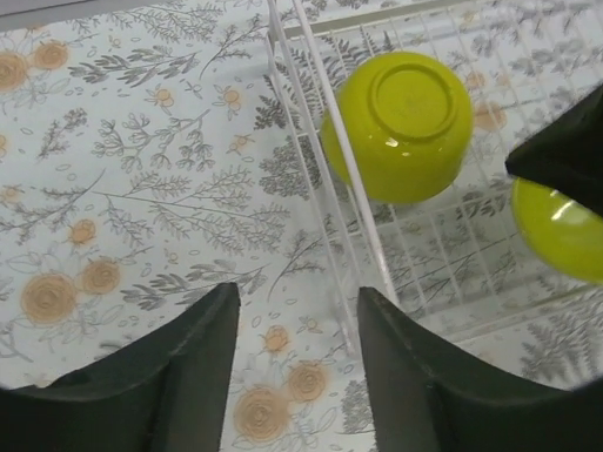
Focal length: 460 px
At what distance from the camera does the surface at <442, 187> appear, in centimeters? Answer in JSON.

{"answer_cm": 33.4}

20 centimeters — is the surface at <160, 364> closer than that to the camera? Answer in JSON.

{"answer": true}

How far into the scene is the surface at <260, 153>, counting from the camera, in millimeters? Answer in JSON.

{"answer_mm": 391}

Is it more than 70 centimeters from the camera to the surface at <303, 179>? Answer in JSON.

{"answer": false}

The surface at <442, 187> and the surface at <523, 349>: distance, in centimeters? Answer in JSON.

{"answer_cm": 15.0}

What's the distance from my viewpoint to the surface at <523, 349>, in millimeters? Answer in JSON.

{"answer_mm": 364}

